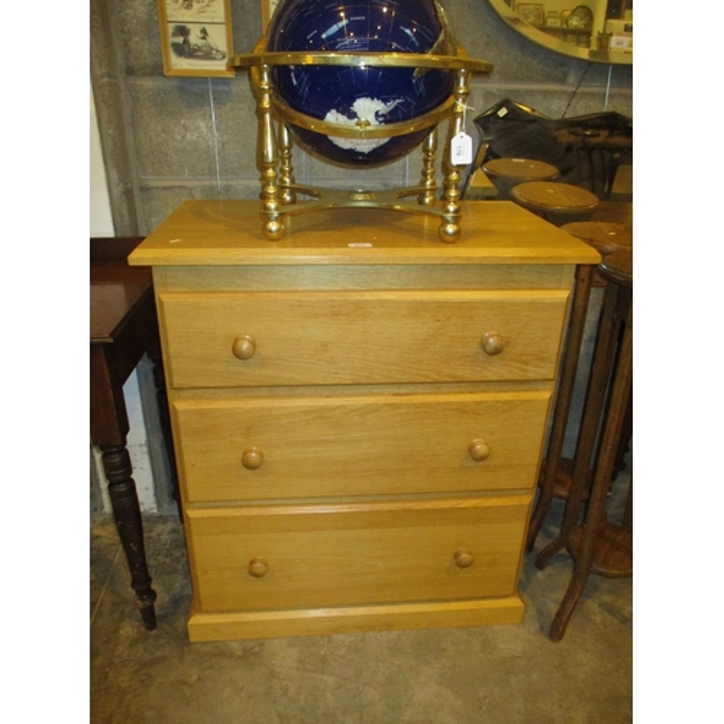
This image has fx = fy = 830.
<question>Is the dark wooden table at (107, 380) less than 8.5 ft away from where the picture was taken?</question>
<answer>Yes</answer>
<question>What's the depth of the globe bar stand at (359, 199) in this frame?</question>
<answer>About 5.3 ft</answer>
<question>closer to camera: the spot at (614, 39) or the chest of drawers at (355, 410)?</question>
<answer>The chest of drawers at (355, 410)</answer>
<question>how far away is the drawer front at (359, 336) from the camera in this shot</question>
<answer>About 5.1 ft</answer>
